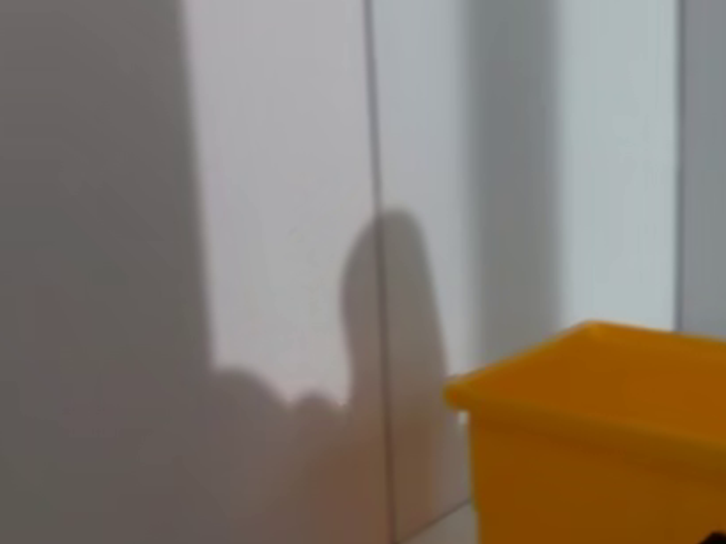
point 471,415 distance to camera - 46.3cm
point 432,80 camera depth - 57.5cm
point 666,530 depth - 42.4cm
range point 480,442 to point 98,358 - 16.6cm
